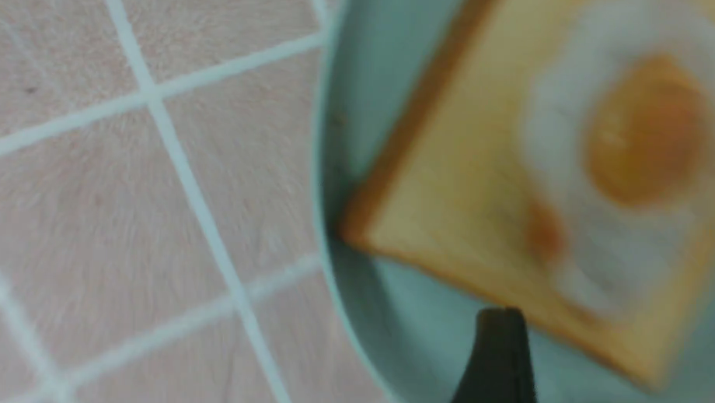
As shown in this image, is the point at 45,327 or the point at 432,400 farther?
the point at 432,400

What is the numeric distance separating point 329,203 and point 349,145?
0.01 meters

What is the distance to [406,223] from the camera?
16.2 cm

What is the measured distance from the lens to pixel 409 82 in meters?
0.18

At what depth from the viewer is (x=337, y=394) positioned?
0.19 meters

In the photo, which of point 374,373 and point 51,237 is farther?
point 374,373

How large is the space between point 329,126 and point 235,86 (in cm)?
2.3

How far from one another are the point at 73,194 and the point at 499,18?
101mm

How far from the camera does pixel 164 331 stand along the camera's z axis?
6.57 inches

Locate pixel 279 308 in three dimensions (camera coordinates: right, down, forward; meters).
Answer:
(-0.019, 0.027, 0.179)

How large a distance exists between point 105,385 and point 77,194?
0.04 m

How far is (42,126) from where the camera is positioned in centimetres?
14.7

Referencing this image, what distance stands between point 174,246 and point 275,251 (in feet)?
0.08

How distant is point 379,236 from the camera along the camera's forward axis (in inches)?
6.24

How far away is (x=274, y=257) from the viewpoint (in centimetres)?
17.6

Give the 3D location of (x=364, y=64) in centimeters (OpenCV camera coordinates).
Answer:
(0.2, -3.3, 17.2)

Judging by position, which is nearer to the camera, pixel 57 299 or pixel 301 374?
pixel 57 299

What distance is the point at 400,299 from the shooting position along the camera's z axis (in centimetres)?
19.3

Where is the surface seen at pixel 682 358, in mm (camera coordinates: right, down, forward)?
(113, 55, 238)

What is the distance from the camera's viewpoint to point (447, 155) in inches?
6.42

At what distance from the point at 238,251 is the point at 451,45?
0.234 ft
